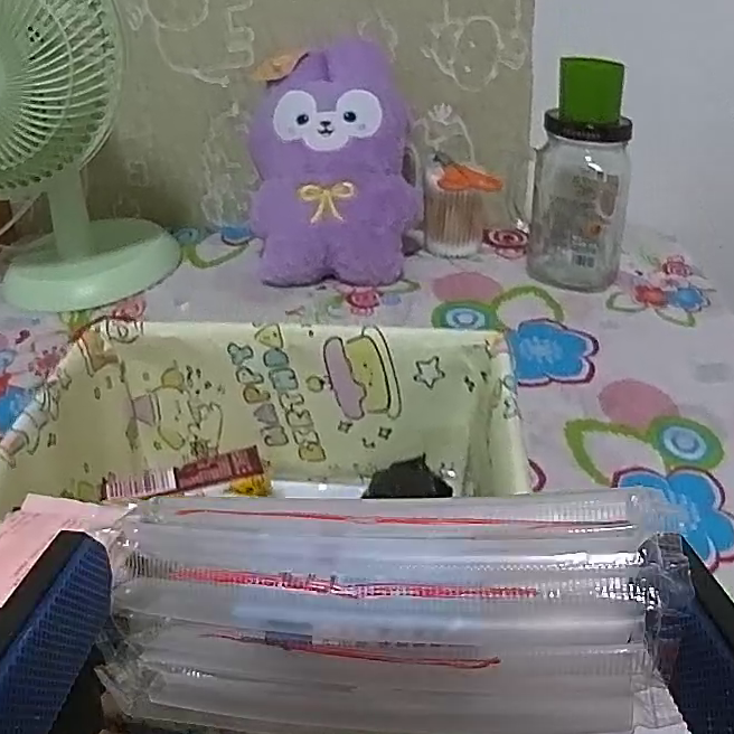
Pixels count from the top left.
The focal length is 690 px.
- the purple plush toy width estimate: 130 mm.
